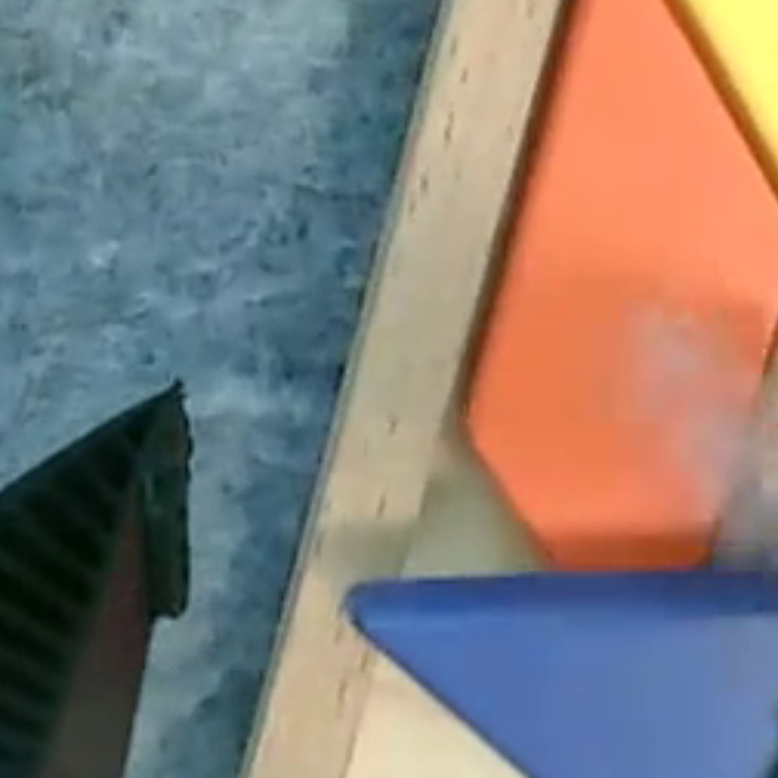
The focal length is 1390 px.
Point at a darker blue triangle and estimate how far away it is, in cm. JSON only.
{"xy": [634, 690], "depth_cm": 12.7}
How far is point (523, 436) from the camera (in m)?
0.132
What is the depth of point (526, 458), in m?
0.132
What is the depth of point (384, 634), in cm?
12.7
